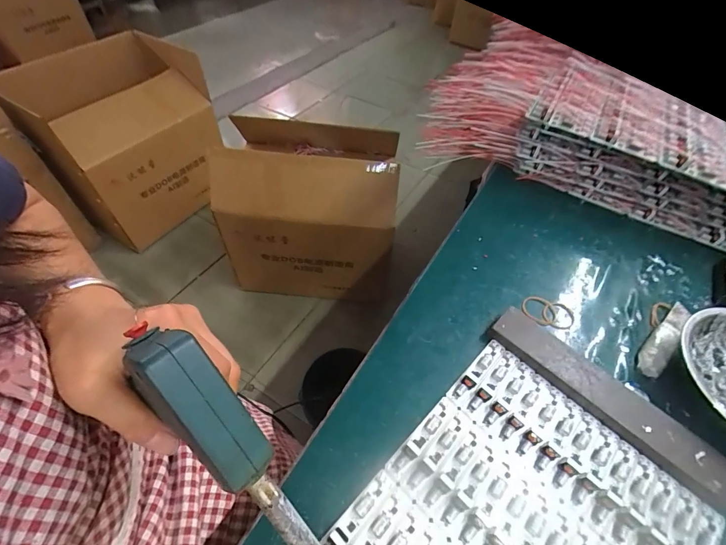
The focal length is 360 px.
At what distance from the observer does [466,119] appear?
49.7 centimetres

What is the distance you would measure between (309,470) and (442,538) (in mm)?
99

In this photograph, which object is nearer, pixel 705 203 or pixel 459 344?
pixel 459 344

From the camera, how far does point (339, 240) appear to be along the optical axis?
3.047 ft

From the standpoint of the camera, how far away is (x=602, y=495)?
9.94 inches

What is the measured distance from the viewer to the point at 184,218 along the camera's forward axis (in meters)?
1.42

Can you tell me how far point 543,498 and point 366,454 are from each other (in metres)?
0.13

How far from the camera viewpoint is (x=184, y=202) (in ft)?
4.57

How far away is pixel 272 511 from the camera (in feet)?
0.61

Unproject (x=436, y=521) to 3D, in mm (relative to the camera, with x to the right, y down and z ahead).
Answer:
(50, 168, 241)

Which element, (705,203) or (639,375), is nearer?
(639,375)

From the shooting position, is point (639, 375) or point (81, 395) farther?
point (639, 375)

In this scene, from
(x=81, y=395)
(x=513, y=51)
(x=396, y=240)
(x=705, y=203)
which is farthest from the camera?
(x=396, y=240)

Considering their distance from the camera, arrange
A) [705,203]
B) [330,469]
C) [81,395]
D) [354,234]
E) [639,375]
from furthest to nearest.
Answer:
1. [354,234]
2. [705,203]
3. [639,375]
4. [330,469]
5. [81,395]

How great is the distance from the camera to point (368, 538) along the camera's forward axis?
0.766ft

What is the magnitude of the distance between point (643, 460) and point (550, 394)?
0.245 ft

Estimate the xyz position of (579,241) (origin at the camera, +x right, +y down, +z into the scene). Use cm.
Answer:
(24.5, -3.5, 40.6)

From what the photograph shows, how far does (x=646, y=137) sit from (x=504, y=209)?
16.1 centimetres

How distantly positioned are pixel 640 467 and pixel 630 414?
0.122ft

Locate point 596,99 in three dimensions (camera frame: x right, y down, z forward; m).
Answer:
(0.280, -0.206, 0.428)

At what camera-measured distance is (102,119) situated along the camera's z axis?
133.2 cm

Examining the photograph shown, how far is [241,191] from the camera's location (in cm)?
90.8

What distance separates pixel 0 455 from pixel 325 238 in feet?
2.59
